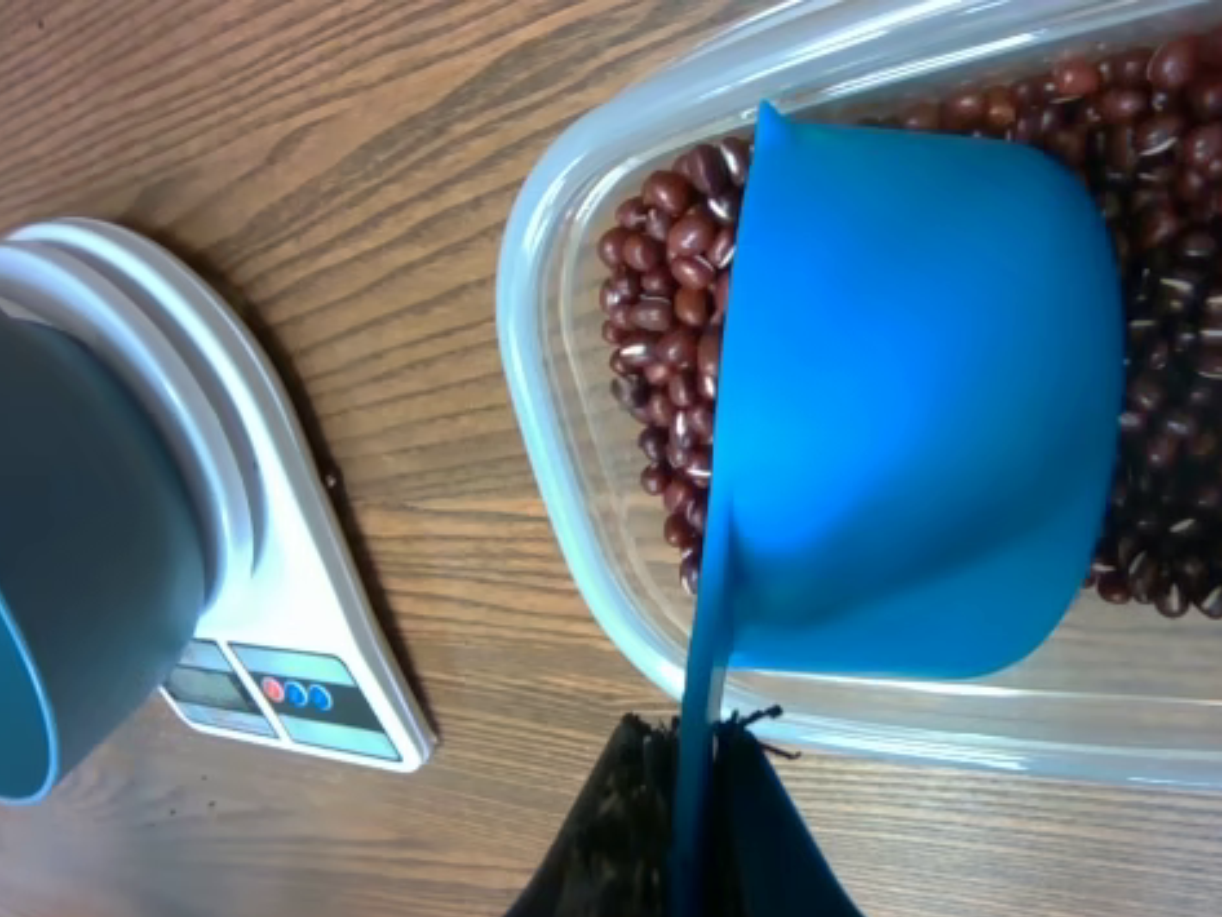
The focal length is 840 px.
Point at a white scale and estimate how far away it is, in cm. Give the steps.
Position in the image: (285, 683)
Edges: (57, 219), (335, 759)
Size in pixels = √((335 − 57)² + (759 − 219)²) = 607 px
Real size ≈ 21.9 cm
Distance from the camera = focal length × real size ÷ size in pixels = 840 × 21.9 ÷ 607 = 30.3 cm
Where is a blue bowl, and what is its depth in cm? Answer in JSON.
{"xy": [45, 543], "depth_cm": 21.0}
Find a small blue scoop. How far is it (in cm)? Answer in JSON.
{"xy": [923, 357], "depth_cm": 9.8}
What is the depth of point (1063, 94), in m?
0.126
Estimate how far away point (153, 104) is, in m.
0.259
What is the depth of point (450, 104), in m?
0.215
